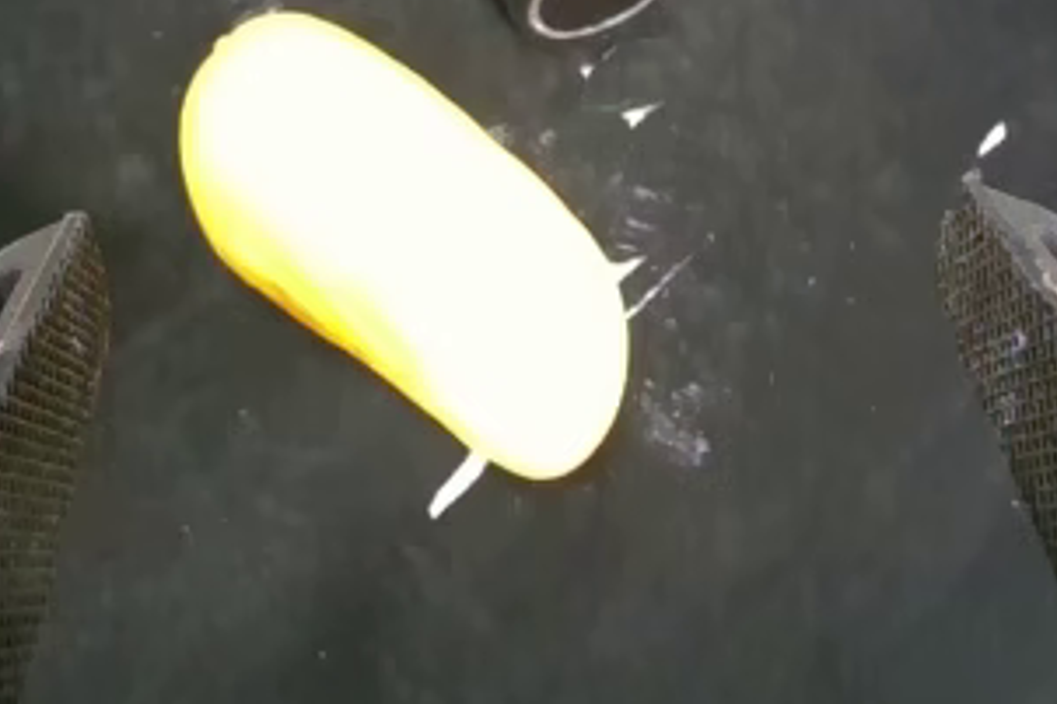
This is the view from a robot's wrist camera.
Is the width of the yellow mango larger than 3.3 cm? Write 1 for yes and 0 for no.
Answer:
1
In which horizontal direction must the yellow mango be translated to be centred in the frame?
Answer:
right
